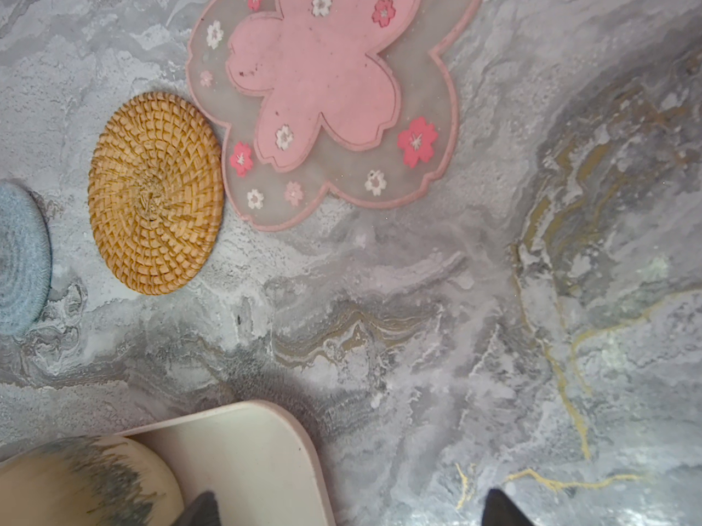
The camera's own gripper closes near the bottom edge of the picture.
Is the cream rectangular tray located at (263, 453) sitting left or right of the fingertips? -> To bring the tool in line with the cream rectangular tray located at (263, 453), nudge it left.
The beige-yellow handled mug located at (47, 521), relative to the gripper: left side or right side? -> The lateral correction needed for the beige-yellow handled mug located at (47, 521) is to the left.
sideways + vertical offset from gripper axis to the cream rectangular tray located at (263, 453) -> To center the cream rectangular tray located at (263, 453) on the tool axis, the gripper moves 42 millimetres left and 66 millimetres down.
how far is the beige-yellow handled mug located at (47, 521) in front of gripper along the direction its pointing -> The gripper's remaining advance to be level with the beige-yellow handled mug located at (47, 521) is 36 millimetres.
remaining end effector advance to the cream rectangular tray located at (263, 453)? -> The fingertips would draw level with the cream rectangular tray located at (263, 453) after a forward move of 78 millimetres.
